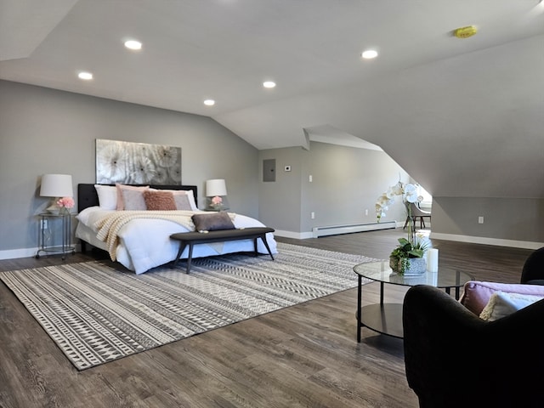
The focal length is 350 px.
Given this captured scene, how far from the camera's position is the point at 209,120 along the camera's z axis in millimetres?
6855

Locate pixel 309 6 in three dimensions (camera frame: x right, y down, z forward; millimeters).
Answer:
(287, -1501, 2643)

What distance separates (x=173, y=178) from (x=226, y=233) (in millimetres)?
2557

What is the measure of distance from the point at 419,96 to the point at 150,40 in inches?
125

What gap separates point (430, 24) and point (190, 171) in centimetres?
475

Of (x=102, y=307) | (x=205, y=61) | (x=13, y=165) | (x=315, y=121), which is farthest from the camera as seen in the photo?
(x=315, y=121)

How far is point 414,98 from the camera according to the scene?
14.4 ft

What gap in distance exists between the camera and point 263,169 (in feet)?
24.7

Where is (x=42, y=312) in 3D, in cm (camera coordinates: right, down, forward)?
(-176, 83, 266)

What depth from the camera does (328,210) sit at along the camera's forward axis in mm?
7352

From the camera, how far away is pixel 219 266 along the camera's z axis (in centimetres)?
432

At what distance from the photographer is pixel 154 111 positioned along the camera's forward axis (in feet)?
19.9

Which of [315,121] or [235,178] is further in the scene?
[235,178]

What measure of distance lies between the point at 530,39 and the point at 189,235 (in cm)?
389

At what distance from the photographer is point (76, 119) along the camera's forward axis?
5.23 meters

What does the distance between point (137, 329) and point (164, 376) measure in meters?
0.68

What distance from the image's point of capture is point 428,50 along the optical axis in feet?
11.3

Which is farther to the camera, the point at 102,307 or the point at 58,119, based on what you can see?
the point at 58,119

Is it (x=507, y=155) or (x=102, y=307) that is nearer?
(x=102, y=307)

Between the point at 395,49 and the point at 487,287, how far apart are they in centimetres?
297

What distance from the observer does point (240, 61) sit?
3.83m

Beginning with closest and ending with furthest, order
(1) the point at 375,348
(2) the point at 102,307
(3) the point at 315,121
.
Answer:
(1) the point at 375,348 < (2) the point at 102,307 < (3) the point at 315,121

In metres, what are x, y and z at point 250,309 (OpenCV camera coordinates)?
(-0.17, 0.85, 2.79)
